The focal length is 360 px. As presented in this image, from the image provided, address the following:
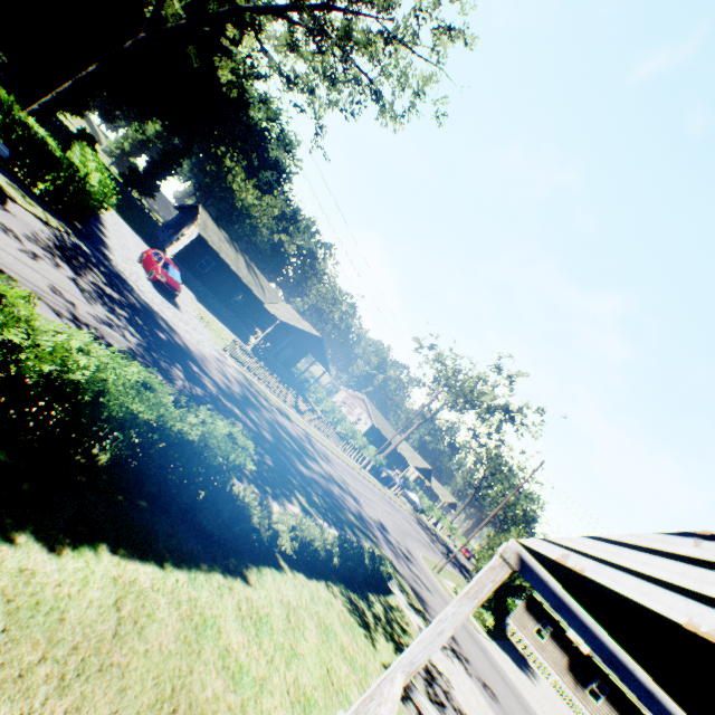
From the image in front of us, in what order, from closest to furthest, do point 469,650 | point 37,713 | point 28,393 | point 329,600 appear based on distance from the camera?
point 37,713, point 28,393, point 329,600, point 469,650

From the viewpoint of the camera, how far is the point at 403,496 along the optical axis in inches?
2288

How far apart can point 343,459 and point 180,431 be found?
27034mm

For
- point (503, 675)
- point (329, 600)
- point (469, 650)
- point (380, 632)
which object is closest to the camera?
point (329, 600)

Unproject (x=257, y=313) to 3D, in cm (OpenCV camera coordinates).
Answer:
(-1162, -513, 4156)

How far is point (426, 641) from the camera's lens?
502cm

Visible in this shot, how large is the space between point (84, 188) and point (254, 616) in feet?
62.9

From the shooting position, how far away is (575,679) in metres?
30.6

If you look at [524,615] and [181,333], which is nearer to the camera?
[181,333]

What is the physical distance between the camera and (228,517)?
7.58 meters

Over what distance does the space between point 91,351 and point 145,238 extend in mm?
38391

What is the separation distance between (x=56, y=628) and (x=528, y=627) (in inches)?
1658

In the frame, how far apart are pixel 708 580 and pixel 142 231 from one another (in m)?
47.6

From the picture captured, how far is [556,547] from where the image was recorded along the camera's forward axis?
3.64 metres

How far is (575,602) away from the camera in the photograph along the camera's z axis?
4.92 m

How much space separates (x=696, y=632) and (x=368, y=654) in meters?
10.0

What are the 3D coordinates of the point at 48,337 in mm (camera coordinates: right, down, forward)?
(-4033, -255, 4668)

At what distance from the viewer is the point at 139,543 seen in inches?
227

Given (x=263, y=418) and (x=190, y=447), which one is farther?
(x=263, y=418)

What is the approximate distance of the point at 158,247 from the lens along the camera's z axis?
1470 inches

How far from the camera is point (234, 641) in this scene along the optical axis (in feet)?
19.1

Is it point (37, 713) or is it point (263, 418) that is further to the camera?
point (263, 418)

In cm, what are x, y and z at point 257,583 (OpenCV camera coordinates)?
(-211, 478, 755)
